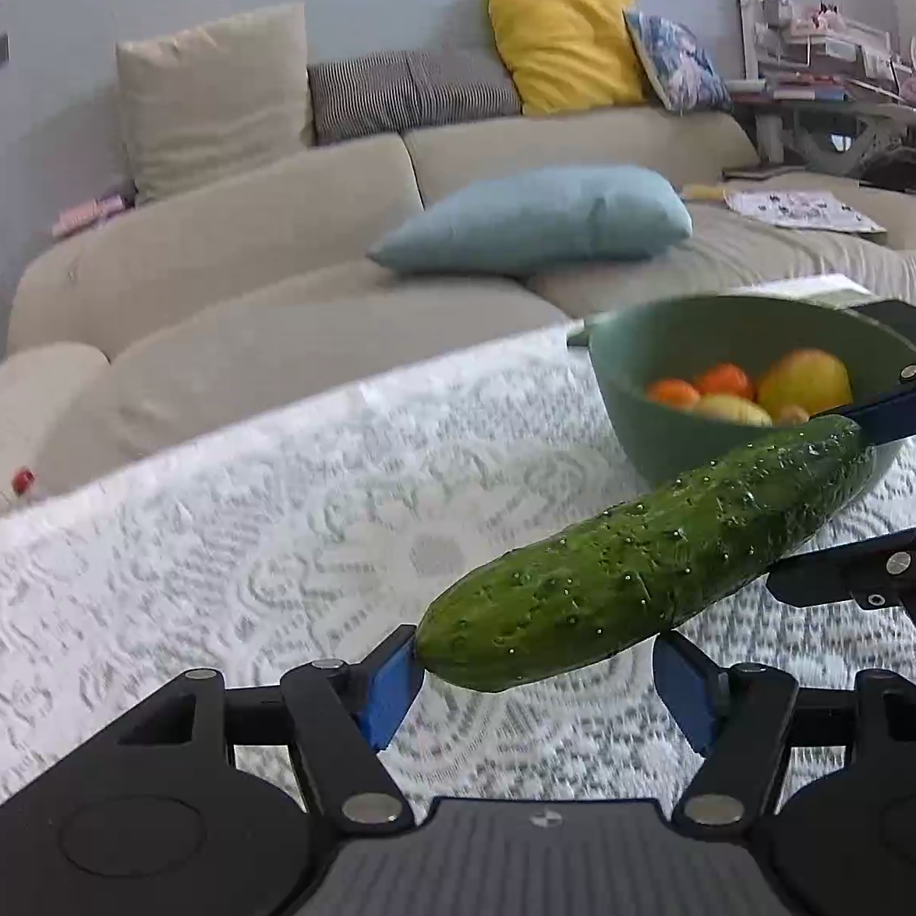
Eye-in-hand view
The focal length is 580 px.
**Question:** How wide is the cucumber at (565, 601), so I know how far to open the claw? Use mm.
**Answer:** 35 mm

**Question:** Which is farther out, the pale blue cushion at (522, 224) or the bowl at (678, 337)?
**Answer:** the pale blue cushion

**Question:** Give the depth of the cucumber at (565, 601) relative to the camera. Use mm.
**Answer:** 134 mm

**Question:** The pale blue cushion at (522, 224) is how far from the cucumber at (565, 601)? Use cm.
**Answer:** 70.9 cm

